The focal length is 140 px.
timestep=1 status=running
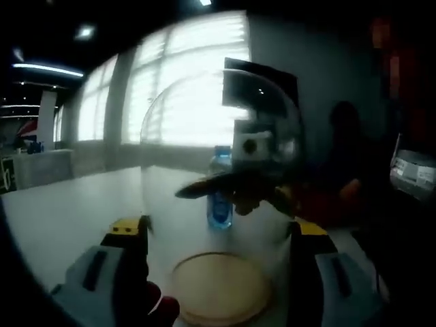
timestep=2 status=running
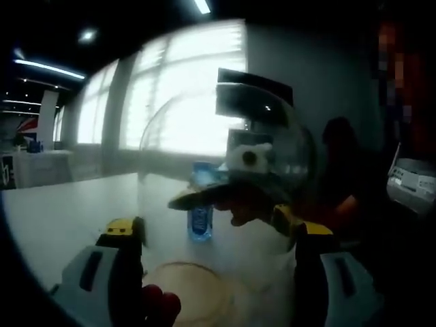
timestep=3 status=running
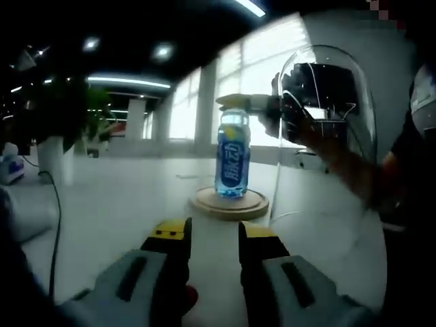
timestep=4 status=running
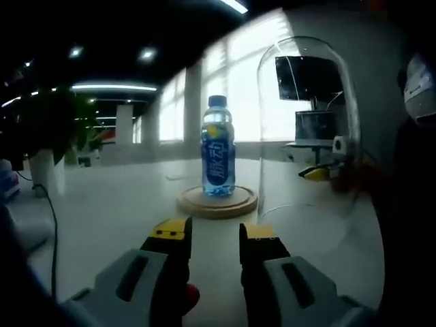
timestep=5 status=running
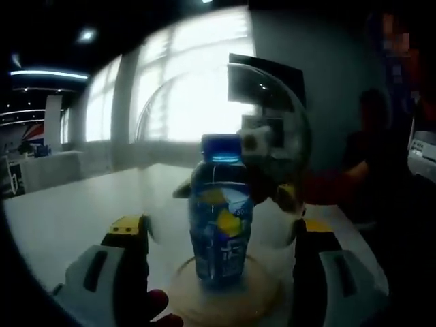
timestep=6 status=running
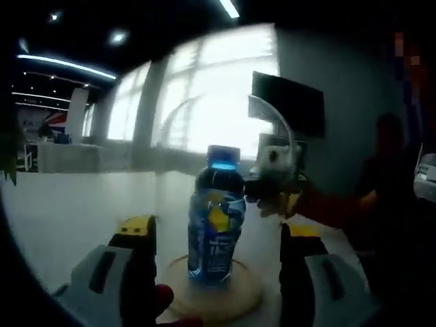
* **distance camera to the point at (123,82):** 2.71 m
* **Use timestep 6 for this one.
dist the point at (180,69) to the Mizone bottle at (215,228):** 2.29 m
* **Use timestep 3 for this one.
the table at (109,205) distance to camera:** 0.23 m
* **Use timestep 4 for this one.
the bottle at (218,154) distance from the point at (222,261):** 0.20 m
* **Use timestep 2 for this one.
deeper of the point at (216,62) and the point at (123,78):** the point at (123,78)
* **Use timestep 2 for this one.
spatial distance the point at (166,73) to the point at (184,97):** 0.51 m
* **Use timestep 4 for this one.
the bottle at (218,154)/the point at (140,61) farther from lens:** the point at (140,61)
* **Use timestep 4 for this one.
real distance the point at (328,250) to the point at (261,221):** 0.13 m
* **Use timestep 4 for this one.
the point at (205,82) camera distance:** 2.21 m
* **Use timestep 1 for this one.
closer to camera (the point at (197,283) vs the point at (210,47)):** the point at (197,283)
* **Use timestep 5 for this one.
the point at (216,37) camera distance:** 1.21 m
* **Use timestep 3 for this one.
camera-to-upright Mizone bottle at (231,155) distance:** 0.28 m
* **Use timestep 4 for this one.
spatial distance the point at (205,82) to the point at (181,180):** 2.15 m
